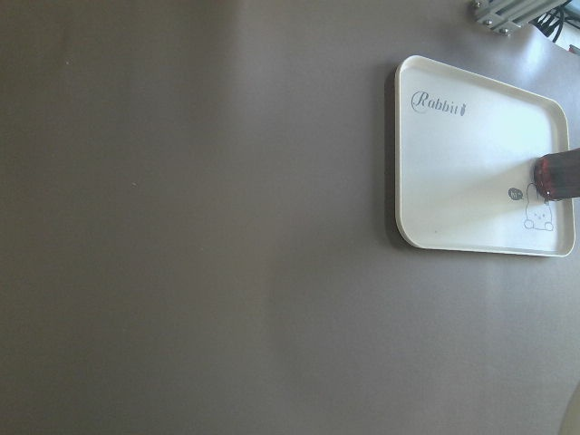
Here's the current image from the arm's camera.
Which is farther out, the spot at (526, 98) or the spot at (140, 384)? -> The spot at (526, 98), I'd say.
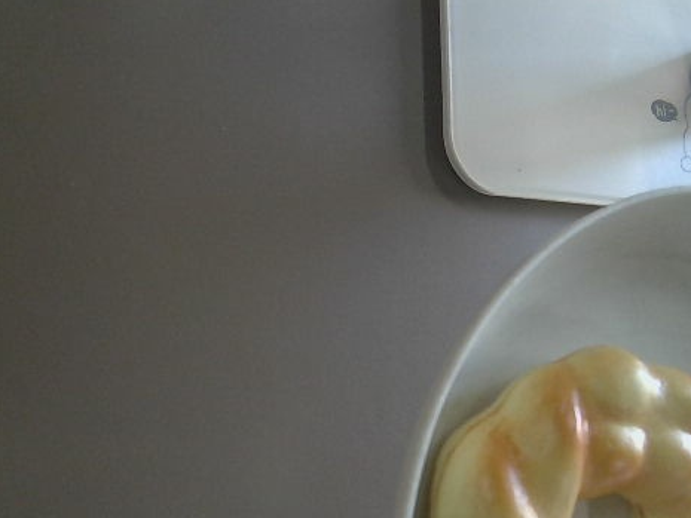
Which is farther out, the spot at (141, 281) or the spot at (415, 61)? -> The spot at (415, 61), I'd say.
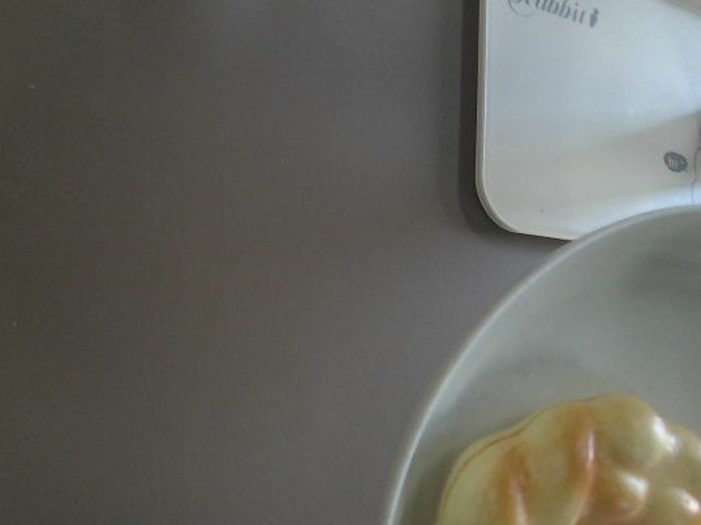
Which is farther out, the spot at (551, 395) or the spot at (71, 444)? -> The spot at (71, 444), I'd say.
